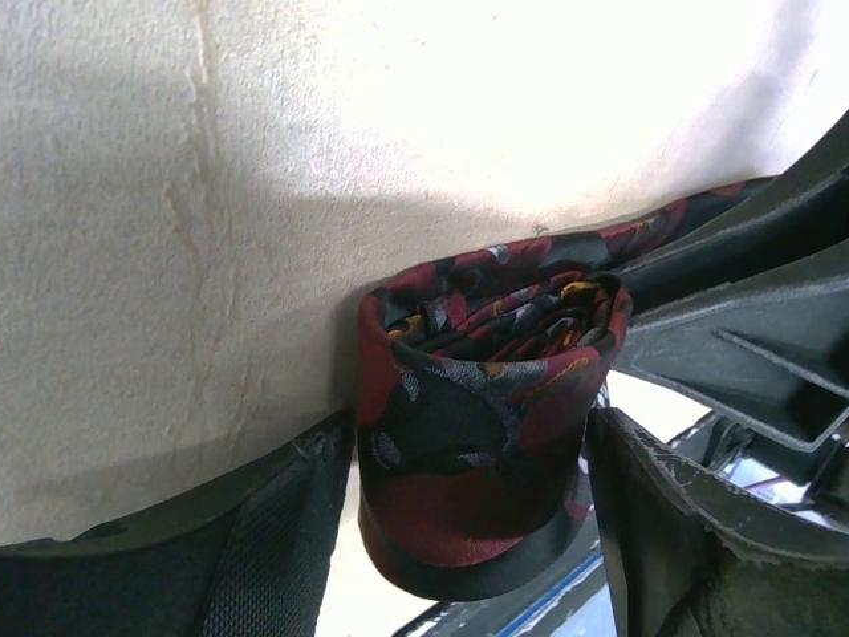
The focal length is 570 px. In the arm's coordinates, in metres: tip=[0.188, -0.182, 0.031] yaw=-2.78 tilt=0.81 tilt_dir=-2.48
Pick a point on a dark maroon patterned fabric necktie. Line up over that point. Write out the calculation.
Dark maroon patterned fabric necktie: at (495, 324)
Going straight down, the gripper lands at: (480, 420)
Gap right in the image ≈ 0.013 m
Gap up in the image ≈ 0.020 m
Image right, in the arm's axes = (cos(yaw), sin(yaw)) = (cos(-2.78), sin(-2.78)) = (-0.935, -0.354)
Image up, in the arm's axes = (-sin(yaw), cos(yaw)) = (0.354, -0.935)
Move = gap right × image right + gap up × image up = 0.013 × (-0.935, -0.354) + 0.020 × (0.354, -0.935) = (-0.005, -0.023) m
Target = tip + move = (0.188, -0.182) + (-0.005, -0.023) = (0.183, -0.205) m
Distance to move = √((-0.005)² + (-0.023)²) = 0.024 m
Already lined up (within 0.02 m)? 0.024 ≥ 0.02, so no
